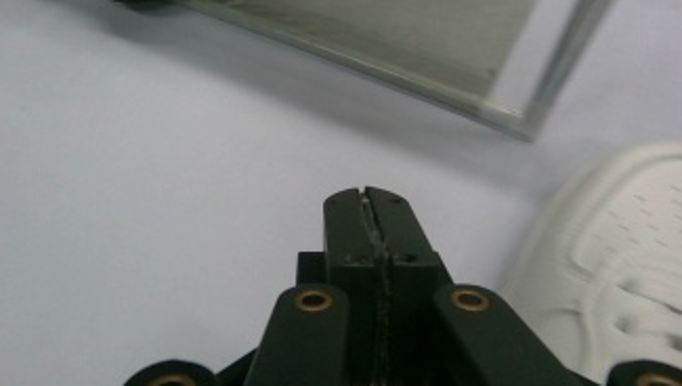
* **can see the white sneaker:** yes
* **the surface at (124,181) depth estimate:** 252 millimetres
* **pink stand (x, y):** pink stand not visible
